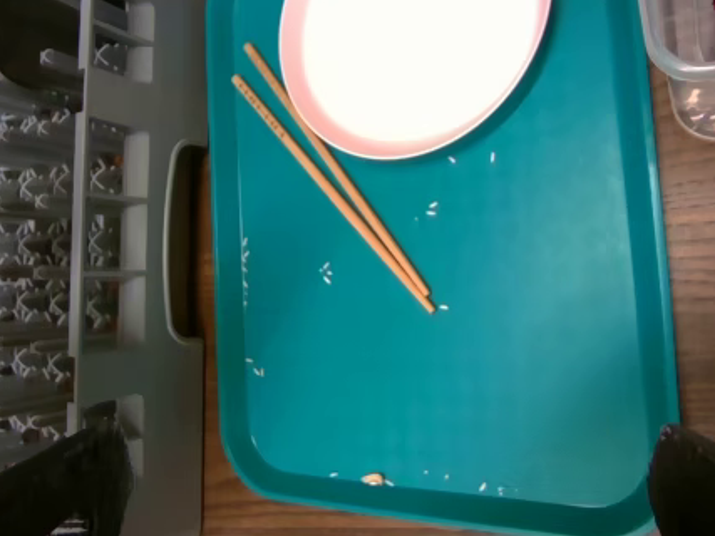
Q: Shift the hand to face the thin light-wood chopstick seen at (252,97): how much over and up or down in cm? No need to be exact.
A: 10 centimeters to the left / 1 centimeter up
Q: If we only count the gripper's forward direction, how far is the thin light-wood chopstick seen at (252,97) from the fingertips in cm? No need to be exact.
A: 35 centimeters
